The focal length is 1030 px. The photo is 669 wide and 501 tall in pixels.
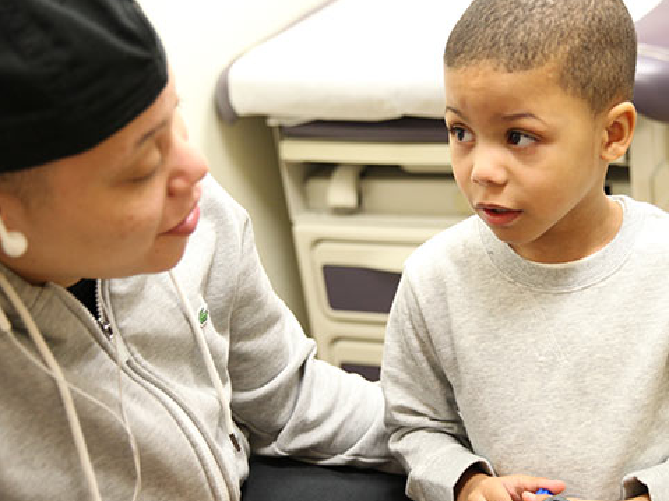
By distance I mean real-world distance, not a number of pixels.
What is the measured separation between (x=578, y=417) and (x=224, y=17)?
3.34 ft

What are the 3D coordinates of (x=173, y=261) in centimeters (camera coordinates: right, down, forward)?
(-13, 1, 84)

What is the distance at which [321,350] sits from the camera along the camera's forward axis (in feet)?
5.97

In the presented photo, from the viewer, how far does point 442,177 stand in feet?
5.32

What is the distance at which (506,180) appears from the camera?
847mm

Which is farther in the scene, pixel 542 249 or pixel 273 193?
pixel 273 193

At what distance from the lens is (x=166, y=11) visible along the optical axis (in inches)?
61.0

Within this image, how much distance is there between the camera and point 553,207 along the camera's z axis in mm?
863

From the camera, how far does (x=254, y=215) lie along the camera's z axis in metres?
1.79

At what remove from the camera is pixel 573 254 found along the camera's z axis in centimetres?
92

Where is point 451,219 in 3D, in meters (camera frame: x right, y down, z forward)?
(0.19, -0.05, 1.62)

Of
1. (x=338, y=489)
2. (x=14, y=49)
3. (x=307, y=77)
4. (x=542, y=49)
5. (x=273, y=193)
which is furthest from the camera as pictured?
(x=273, y=193)

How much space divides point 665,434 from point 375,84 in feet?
2.43

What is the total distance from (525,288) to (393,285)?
0.76 metres

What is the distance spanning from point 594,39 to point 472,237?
225 millimetres

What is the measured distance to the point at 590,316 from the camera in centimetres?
90

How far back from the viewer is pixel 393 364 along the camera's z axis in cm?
103

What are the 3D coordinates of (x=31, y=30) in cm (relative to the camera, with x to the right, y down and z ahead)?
(-20, -15, 69)

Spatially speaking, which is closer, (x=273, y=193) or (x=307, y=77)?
(x=307, y=77)

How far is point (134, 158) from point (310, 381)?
1.58 ft

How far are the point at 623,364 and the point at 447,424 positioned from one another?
0.21m

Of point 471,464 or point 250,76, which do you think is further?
point 250,76

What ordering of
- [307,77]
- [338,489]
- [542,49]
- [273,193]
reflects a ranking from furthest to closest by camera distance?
1. [273,193]
2. [307,77]
3. [338,489]
4. [542,49]
